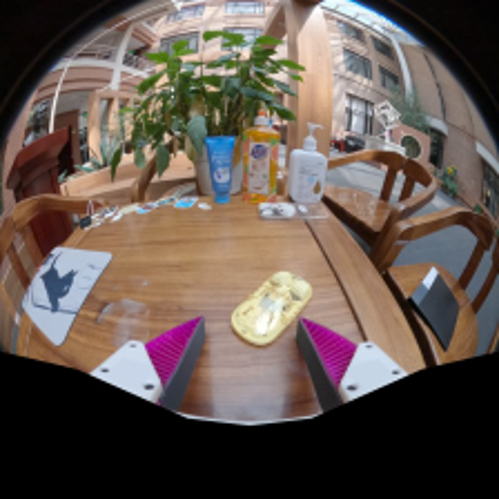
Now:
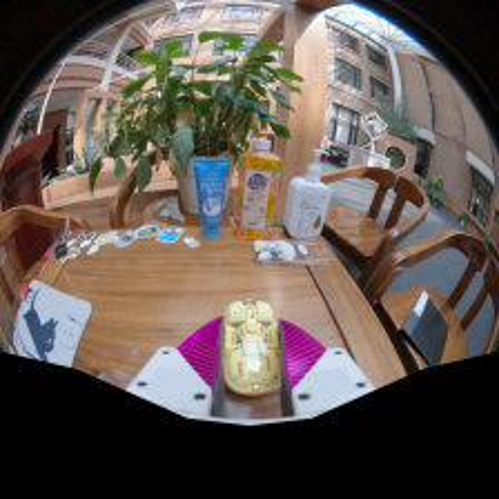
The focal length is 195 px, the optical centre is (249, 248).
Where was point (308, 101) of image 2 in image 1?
[315, 90]
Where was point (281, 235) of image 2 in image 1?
[285, 199]
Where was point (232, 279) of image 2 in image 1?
[237, 230]
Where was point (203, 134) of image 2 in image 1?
[217, 124]
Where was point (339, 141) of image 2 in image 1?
[355, 131]
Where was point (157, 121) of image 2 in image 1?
[172, 113]
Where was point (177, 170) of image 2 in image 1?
[193, 155]
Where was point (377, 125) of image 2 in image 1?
[390, 114]
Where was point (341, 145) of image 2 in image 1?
[357, 135]
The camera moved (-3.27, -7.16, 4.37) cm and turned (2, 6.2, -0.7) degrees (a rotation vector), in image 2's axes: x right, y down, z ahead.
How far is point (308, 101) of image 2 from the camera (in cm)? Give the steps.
Match in image 1: (315, 90)
Lens distortion: too large to triangulate
Estimated depth ≈ 107.7 cm
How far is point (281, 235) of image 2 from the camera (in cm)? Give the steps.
Match in image 1: (285, 199)
Lens distortion: small
Corrected for the turn = (285, 199) rotated by (-2, -6.2, 0.7) degrees = (264, 207)
Shift in y = 207 − 235 = -28 px
Pixels from centre = 207 − 248 = -41 px
Depth = (focal length × move down − pixels from centre × move ahead) / shift = (195 × (-7.16) − (-41) × 4.37) / (-28) = (-1396.2 − (-179.17)) / (-28) = -1217.03 / (-28) = 43.5 cm
